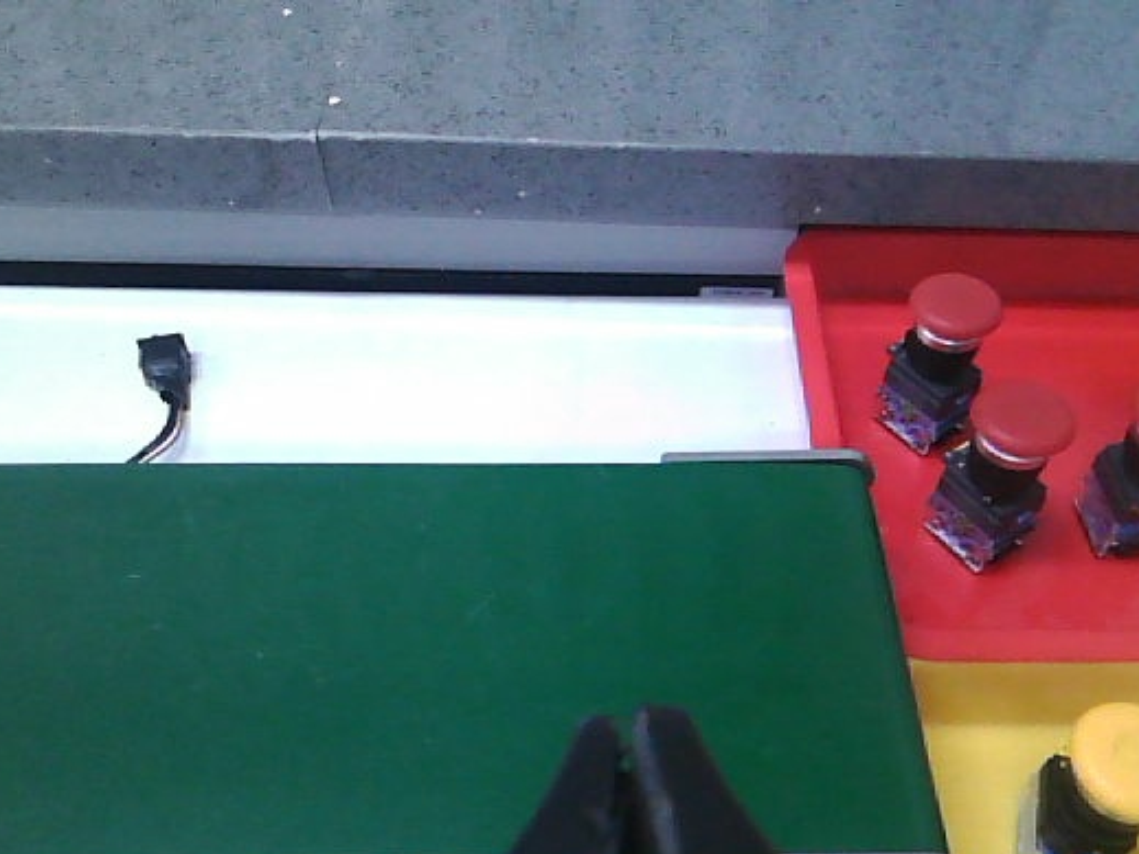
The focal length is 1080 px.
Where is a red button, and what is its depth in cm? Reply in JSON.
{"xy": [1023, 422], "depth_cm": 40.2}
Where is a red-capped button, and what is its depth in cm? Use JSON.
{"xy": [955, 308], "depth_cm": 44.3}
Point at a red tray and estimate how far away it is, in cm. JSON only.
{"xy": [1107, 308], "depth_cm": 55.4}
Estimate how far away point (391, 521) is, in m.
0.38
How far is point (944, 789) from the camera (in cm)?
39.2
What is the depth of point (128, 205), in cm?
51.0
